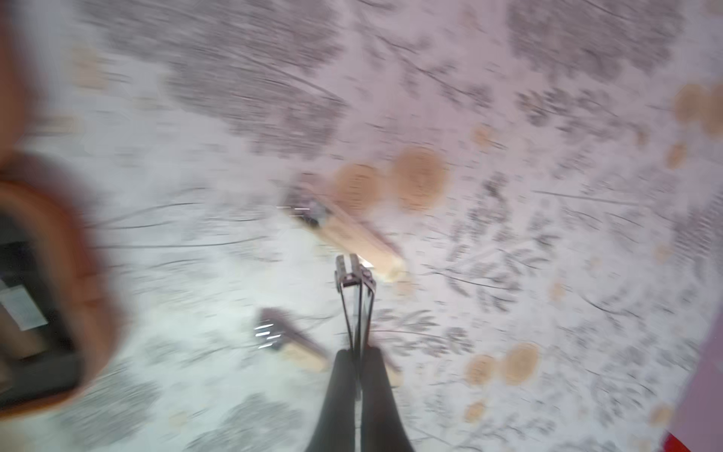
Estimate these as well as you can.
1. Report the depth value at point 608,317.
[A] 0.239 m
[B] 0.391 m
A
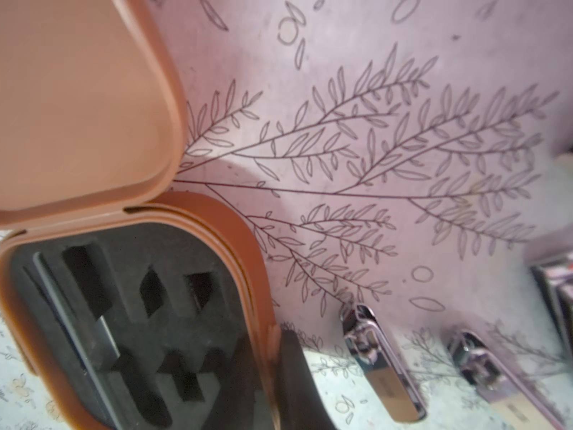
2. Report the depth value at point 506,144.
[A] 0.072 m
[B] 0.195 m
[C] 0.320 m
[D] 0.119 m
A
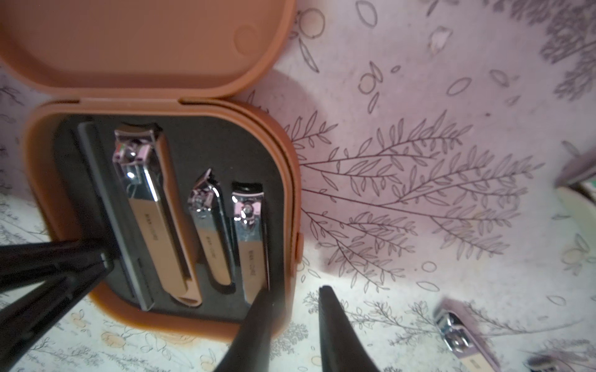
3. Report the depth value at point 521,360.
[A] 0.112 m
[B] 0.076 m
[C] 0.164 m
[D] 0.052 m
A
